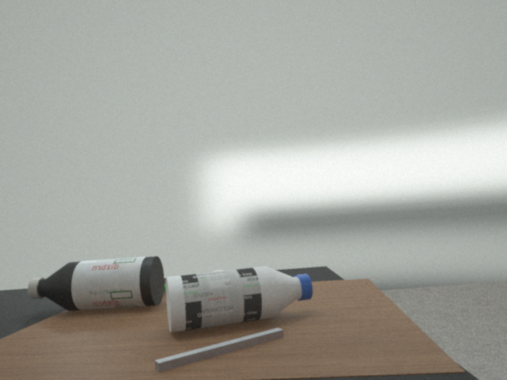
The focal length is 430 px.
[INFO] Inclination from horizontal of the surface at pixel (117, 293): 73 degrees
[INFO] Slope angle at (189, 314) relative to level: 74 degrees
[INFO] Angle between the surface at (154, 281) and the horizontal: 90 degrees
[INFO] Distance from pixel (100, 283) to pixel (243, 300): 9.3 inches
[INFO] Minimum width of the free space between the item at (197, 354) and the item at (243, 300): 1.8 inches
